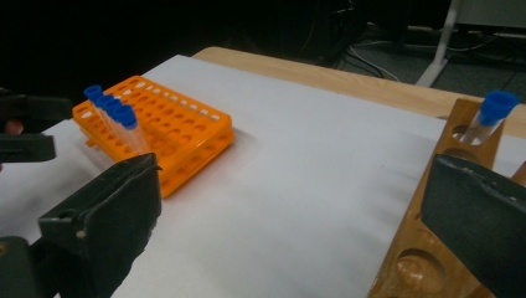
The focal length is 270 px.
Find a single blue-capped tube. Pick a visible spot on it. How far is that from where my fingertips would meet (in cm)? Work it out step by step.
Where the fingertips would meet: pixel (283, 164), depth ~ 11.2 cm
Single blue-capped tube: pixel (486, 122), depth ~ 17.6 cm
Ahead = object depth - fingertip depth = 17.6 - 11.2 = 6.4 cm
Right of the fingertips ~ 13.8 cm
Down from the fingertips ~ -2.4 cm
Straight-line distance = sqrt(ahead**2 + right**2 + down**2) = sqrt(6.4**2 + 13.8**2 + (-2.4)**2) = 15.4 cm
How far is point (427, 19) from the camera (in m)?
1.786
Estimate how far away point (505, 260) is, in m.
0.062
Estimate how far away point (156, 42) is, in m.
1.202
